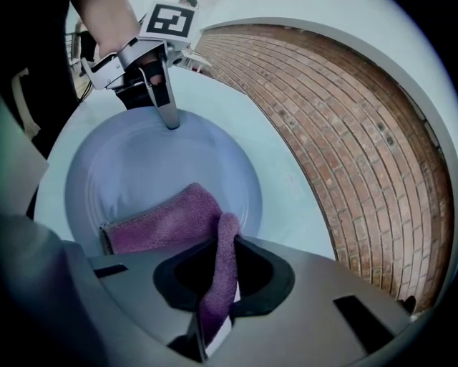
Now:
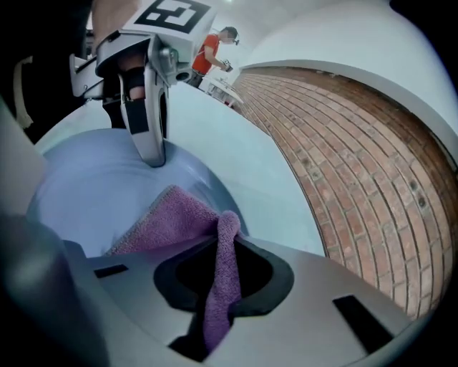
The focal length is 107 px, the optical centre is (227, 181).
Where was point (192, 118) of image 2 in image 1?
[177, 92]
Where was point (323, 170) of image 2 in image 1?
[298, 118]
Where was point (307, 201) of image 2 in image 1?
[288, 147]
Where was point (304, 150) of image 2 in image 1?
[279, 102]
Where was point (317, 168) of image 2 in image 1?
[292, 117]
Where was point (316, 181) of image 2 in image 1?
[293, 129]
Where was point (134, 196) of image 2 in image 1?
[169, 149]
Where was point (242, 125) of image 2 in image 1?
[218, 89]
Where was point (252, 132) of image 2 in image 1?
[229, 94]
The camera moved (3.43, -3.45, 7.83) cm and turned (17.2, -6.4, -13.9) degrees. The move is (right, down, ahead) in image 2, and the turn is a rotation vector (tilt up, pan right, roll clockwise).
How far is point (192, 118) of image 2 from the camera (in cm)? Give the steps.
Match in image 1: (177, 92)
Lens distortion: too large to triangulate
Depth by eye ≈ 26.2 cm
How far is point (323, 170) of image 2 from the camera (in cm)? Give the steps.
Match in image 1: (298, 118)
Lens distortion: too large to triangulate
Depth by eye ≈ 41.4 cm
